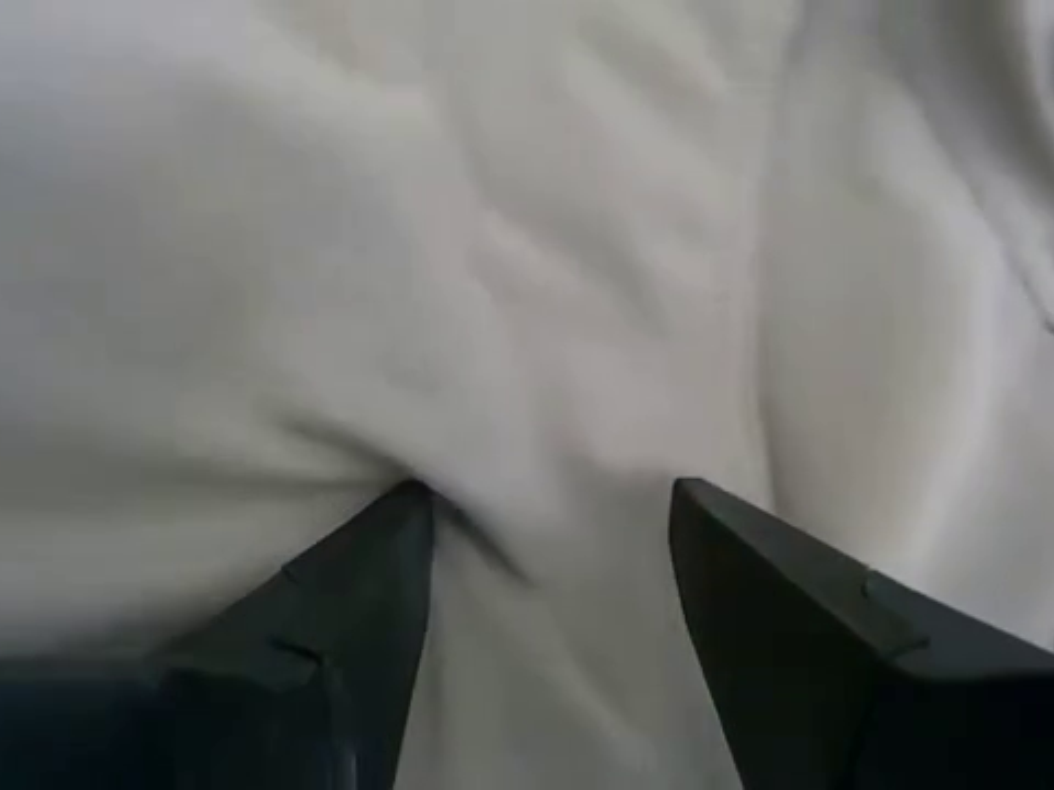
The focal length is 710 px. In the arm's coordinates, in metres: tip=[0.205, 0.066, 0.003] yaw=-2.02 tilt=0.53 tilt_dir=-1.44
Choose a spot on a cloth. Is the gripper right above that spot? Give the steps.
Cloth: at (545, 516)
Where the gripper would land: (542, 511)
Offset right in the picture ≈ 0.000 m
Offset up in the picture ≈ -0.001 m
Picture right, in the arm's axes = (cos(yaw), sin(yaw)) = (cos(-2.02), sin(-2.02)) = (-0.434, -0.901)
Picture up, in the arm's axes = (-sin(yaw), cos(yaw)) = (0.901, -0.434)
Move = offset right * picture right + offset up * picture up = 0.000 * (-0.434, -0.901) + (-0.001) * (0.901, -0.434) = (-0.001, 0.000) m
New position = tip + move = (0.205, 0.066) + (-0.001, 0.000) = (0.204, 0.066) m
Length of the move = sqrt((-0.001)^2 + 0.000^2) = 0.001 m
Lined up (within 0.02 m)? 0.001 < 0.02, so yes
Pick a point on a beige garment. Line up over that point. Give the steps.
Beige garment: at (536, 466)
Where the gripper would land: (542, 511)
Offset right in the picture ≈ -0.001 m
Offset up in the picture ≈ 0.007 m
Picture right, in the arm's axes = (cos(yaw), sin(yaw)) = (cos(-2.02), sin(-2.02)) = (-0.434, -0.901)
Picture up, in the arm's axes = (-sin(yaw), cos(yaw)) = (0.901, -0.434)
Move = offset right * picture right + offset up * picture up = -0.001 * (-0.434, -0.901) + 0.007 * (0.901, -0.434) = (0.007, -0.002) m
New position = tip + move = (0.205, 0.066) + (0.007, -0.002) = (0.212, 0.064) m
Length of the move = sqrt(0.007^2 + (-0.002)^2) = 0.007 m
Already lined up (within 0.02 m)? 0.007 < 0.02, so yes
